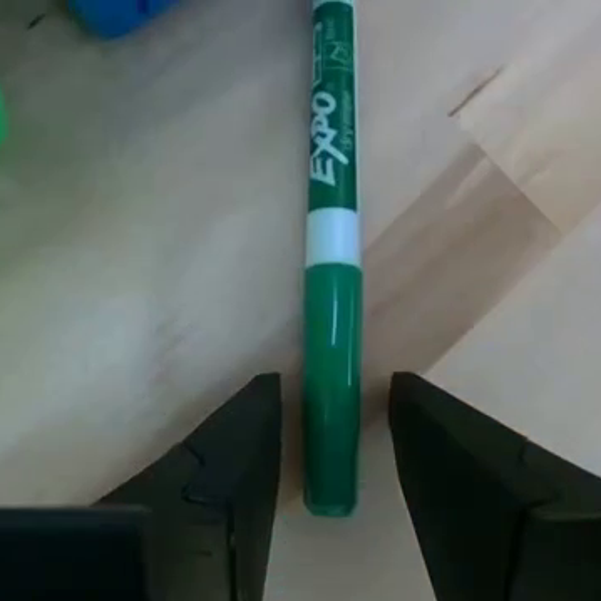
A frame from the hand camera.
Relative to where the gripper currently aims, the green marker @ x=332, y=251 lies 2 millimetres to the left and 29 millimetres up.
The camera's distance to the green marker @ x=332, y=251 comes out to 105 millimetres.
